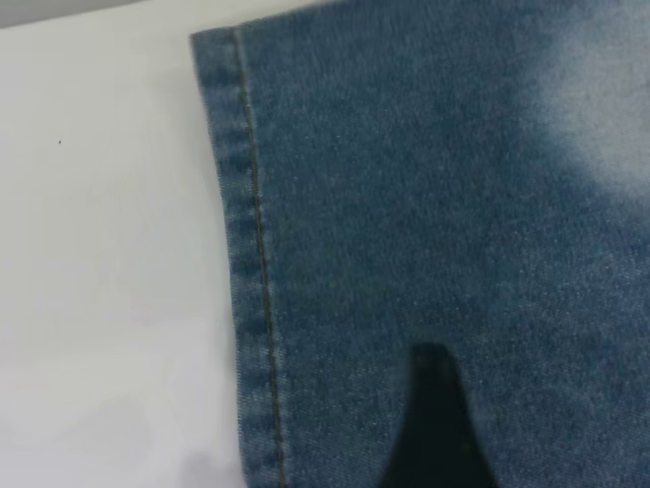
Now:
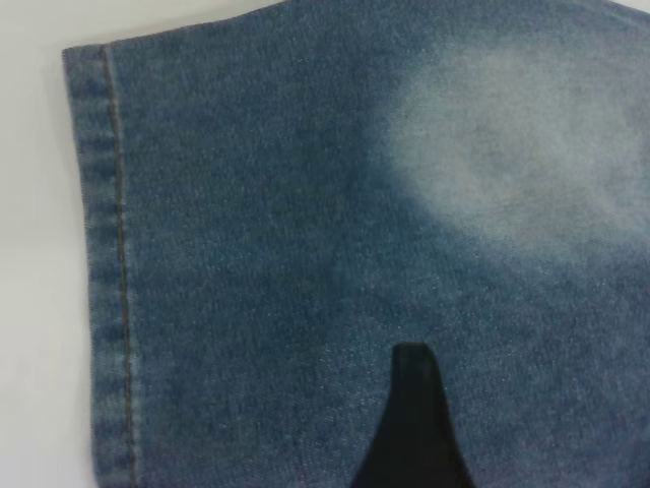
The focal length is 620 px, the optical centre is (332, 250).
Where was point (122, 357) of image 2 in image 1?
[266, 351]
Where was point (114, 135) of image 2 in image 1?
[247, 125]
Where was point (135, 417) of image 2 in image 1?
[282, 412]
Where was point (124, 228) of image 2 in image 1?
[262, 220]
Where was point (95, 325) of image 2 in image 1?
[239, 319]
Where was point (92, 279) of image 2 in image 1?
[234, 272]
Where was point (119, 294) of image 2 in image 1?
[260, 287]
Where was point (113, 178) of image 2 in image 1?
[249, 170]
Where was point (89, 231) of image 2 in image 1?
[229, 224]
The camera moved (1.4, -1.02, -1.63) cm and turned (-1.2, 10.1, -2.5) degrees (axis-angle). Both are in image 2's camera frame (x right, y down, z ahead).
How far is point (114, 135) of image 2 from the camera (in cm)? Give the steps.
In image 1: (247, 125)
Lens distortion: small
Without the rotation = (247, 125) rotated by (1.2, -10.1, 2.5) degrees = (137, 100)
Shift in y = 100 - 135 = -35 px
Pixels from centre = 100 - 250 = -150 px
Depth = (focal length × move down - pixels from centre × move ahead) / shift = (620 × (-1.02) - (-150) × (-1.63)) / (-35) = (-632.4 - 244.5) / (-35) = -876.9 / (-35) = 25.1 cm
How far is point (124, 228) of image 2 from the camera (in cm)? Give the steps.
In image 1: (262, 220)
Lens distortion: small
Without the rotation = (262, 220) rotated by (1.2, -10.1, 2.5) degrees = (149, 200)
Shift in y = 200 - 228 = -28 px
Pixels from centre = 200 - 250 = -50 px
Depth = (focal length × move down - pixels from centre × move ahead) / shift = (620 × (-1.02) - (-50) × (-1.63)) / (-28) = (-632.4 - 81.5) / (-28) = -713.9 / (-28) = 25.5 cm
